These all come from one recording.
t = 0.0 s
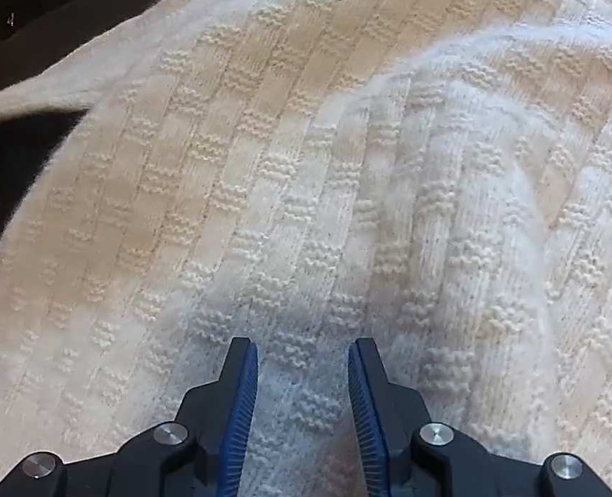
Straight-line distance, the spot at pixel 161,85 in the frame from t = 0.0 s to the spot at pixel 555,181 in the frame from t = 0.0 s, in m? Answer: It comes to 0.173 meters.
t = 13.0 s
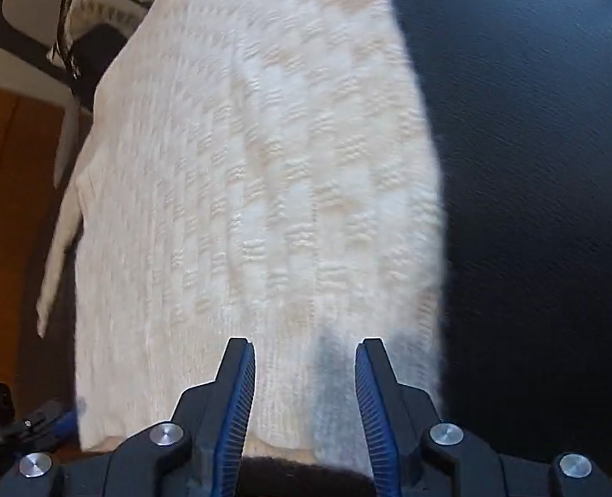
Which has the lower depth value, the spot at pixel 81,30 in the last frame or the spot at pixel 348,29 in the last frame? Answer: It's the spot at pixel 348,29 in the last frame.
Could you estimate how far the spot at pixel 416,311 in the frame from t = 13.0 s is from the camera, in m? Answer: 0.151 meters from the camera.
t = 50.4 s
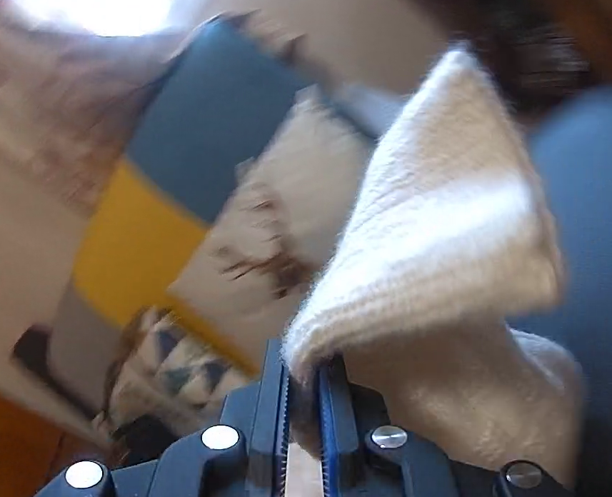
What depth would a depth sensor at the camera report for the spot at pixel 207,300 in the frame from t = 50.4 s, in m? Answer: Approximately 0.863 meters.
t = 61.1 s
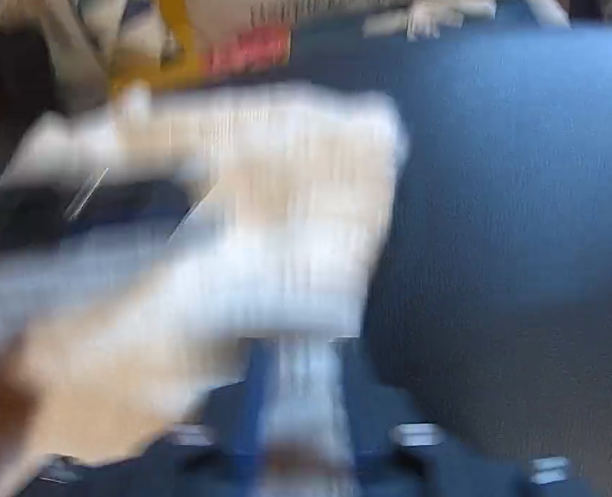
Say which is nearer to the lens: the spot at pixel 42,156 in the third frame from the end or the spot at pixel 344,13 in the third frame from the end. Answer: I'd say the spot at pixel 344,13 in the third frame from the end.
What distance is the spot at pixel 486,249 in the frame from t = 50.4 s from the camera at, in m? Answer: Maybe 0.104 meters.
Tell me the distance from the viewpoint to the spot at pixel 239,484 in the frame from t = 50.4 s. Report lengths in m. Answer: 0.072 meters, roughly.
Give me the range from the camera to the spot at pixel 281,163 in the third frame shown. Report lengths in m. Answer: Looks like 0.779 meters.
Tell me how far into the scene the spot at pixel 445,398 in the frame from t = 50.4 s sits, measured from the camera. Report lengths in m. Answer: Its depth is about 0.132 meters.
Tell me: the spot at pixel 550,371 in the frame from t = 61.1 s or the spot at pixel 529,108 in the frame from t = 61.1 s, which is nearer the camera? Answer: The spot at pixel 550,371 in the frame from t = 61.1 s is nearer.
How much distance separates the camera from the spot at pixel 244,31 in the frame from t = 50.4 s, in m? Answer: 0.883 meters.
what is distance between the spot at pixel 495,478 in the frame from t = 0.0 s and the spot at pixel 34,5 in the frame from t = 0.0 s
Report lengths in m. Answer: 0.900 meters or so.
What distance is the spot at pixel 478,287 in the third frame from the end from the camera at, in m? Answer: Close to 0.137 meters.
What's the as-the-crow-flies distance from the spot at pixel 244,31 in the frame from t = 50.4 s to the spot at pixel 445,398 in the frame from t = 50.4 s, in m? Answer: Somewhere around 0.937 meters.
